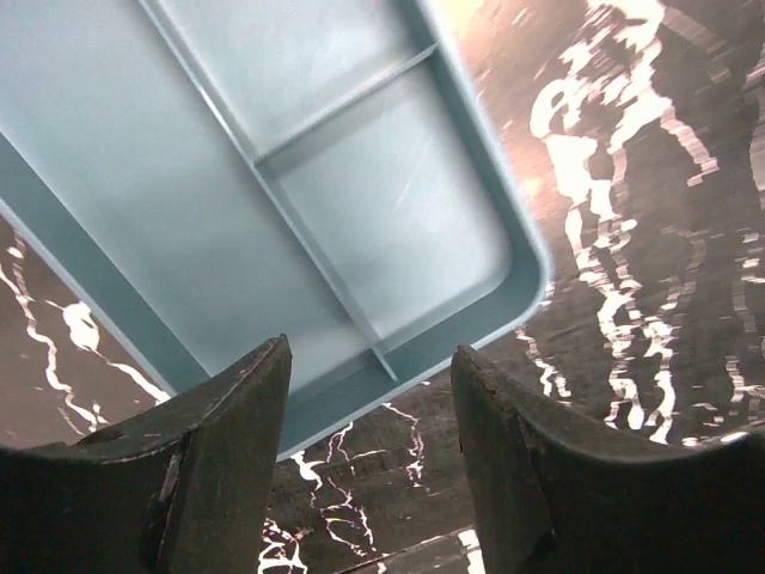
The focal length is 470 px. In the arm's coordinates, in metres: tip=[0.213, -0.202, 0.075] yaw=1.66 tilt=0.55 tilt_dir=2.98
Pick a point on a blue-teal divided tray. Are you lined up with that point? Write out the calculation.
Blue-teal divided tray: at (237, 172)
Spot straight below the gripper: (350, 289)
Offset right in the picture ≈ -0.044 m
Offset up in the picture ≈ 0.050 m
Picture right, in the arm's axes = (cos(yaw), sin(yaw)) = (cos(1.66), sin(1.66)) = (-0.089, 0.996)
Picture up, in the arm's axes = (-sin(yaw), cos(yaw)) = (-0.996, -0.089)
Move = offset right × picture right + offset up × picture up = -0.044 × (-0.089, 0.996) + 0.050 × (-0.996, -0.089) = (-0.046, -0.048) m
Goal = tip + move = (0.213, -0.202) + (-0.046, -0.048) = (0.167, -0.250) m
Length of the move = √((-0.046)² + (-0.048)²) = 0.066 m
Lined up (within 0.02 m)? 0.066 ≥ 0.02, so no
